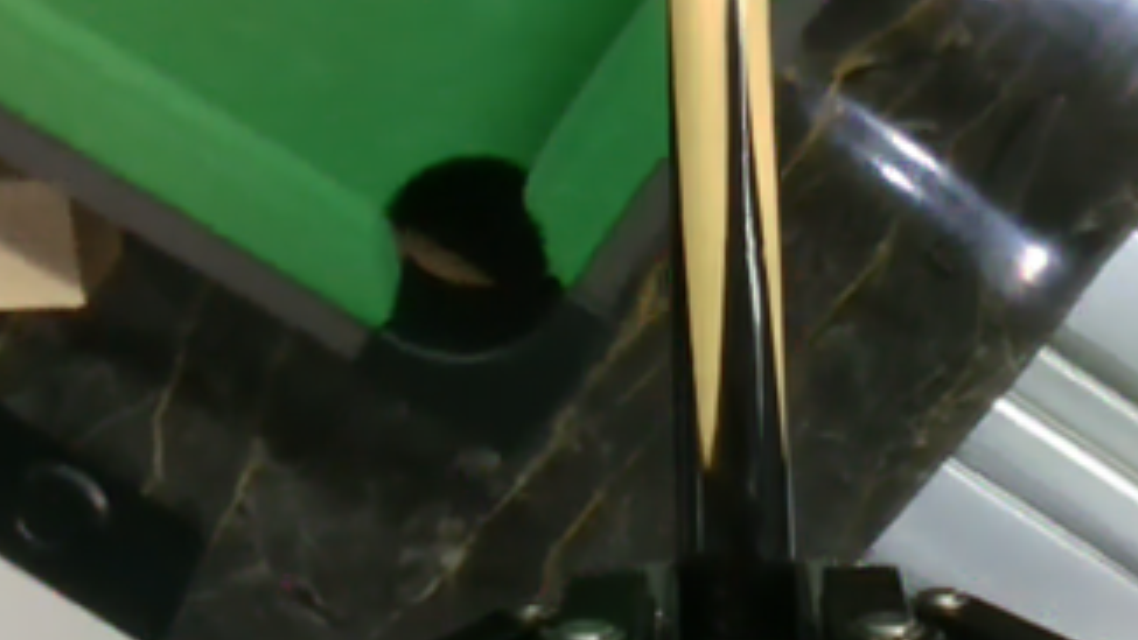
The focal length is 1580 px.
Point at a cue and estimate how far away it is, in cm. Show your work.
Pixel: (733, 463)
Edges: (669, 54), (767, 50)
Size in pixels = √((767 - 669)² + (54 - 50)²) = 98 px
True size ≈ 1.0 cm
Depth = focal length · true size / size in pixels = 1580 · 1.0 / 98 = 16.1 cm
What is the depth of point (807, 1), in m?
0.30
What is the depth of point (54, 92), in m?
0.29
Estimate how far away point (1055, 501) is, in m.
0.42
